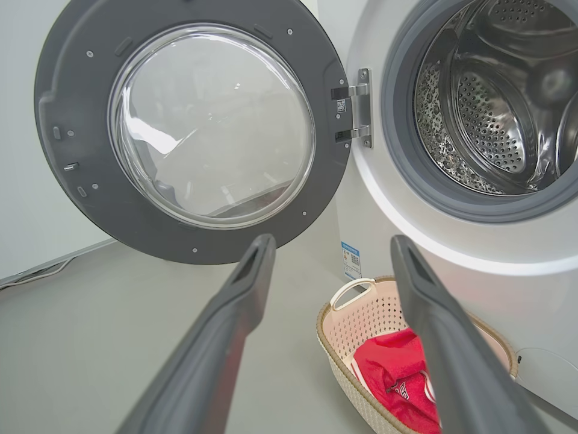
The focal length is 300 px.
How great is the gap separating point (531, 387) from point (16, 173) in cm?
147.6

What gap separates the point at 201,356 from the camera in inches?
2.59

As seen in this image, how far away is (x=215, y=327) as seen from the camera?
7.4cm

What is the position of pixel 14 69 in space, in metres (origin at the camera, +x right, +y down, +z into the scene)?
(-0.795, -0.427, 0.916)

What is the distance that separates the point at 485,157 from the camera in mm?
457

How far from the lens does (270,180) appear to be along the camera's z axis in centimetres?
51.8

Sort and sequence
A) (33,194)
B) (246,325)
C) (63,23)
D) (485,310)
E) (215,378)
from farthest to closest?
(33,194) > (485,310) > (63,23) > (246,325) > (215,378)

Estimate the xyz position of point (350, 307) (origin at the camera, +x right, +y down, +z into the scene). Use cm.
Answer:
(12.1, 18.1, 57.6)

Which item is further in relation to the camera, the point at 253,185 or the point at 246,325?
the point at 253,185

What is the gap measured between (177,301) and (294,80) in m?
0.714

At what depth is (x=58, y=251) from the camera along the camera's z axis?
1111mm

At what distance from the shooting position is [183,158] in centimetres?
45.8

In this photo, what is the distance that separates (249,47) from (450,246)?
0.458m

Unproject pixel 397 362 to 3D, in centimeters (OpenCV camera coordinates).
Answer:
(18.0, 24.6, 46.5)

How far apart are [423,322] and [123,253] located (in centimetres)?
143.3

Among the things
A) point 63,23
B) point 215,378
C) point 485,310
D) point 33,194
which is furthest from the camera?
point 33,194

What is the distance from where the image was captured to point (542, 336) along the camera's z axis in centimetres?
40.3

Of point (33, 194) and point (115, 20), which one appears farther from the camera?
point (33, 194)

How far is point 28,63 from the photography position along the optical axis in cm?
92.4

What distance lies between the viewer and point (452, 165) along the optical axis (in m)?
0.496

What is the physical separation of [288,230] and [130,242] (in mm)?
262

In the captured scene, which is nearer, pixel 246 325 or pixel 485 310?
pixel 246 325

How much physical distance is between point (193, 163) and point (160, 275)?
727 mm
